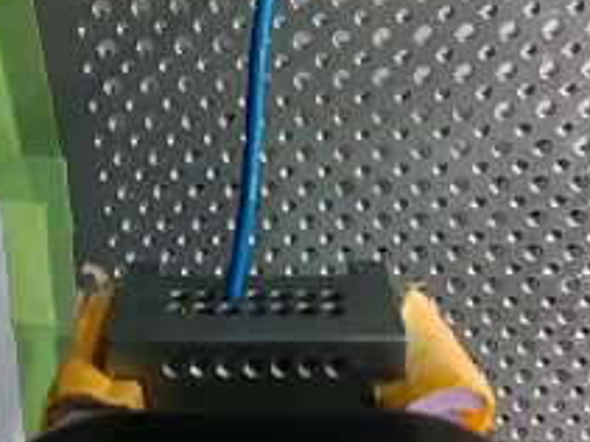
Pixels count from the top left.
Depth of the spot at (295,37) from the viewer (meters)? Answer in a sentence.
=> From the viewpoint of this photo, the spot at (295,37) is 0.42 meters away.
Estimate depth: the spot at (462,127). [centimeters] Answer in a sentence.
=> The spot at (462,127) has a depth from the camera of 44 centimeters.
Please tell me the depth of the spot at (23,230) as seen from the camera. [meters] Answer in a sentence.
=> The spot at (23,230) has a depth from the camera of 0.47 meters.
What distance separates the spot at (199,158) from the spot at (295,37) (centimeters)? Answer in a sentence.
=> The segment joining the spot at (199,158) and the spot at (295,37) has a length of 8 centimeters.
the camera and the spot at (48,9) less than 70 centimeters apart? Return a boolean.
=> True
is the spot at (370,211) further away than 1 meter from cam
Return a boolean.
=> False
